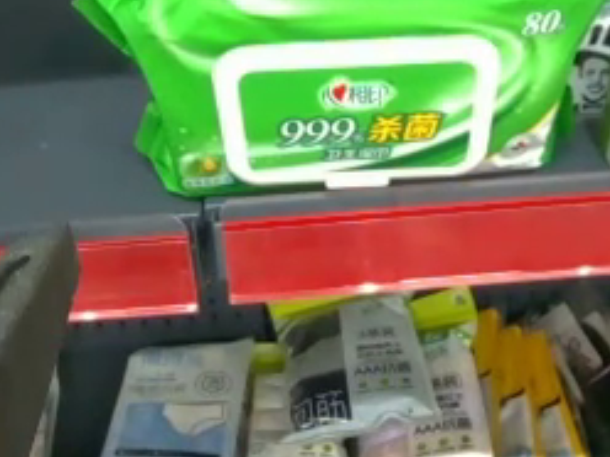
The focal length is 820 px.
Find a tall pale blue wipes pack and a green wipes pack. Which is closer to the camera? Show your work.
Tall pale blue wipes pack: at (168, 455), depth ≈ 72.6 cm
Green wipes pack: at (355, 62), depth ≈ 32.4 cm
Comparison: 32.4 < 72.6
Closer to the camera: green wipes pack
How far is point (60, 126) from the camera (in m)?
0.45
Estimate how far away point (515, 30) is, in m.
0.32
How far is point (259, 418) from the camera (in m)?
0.75
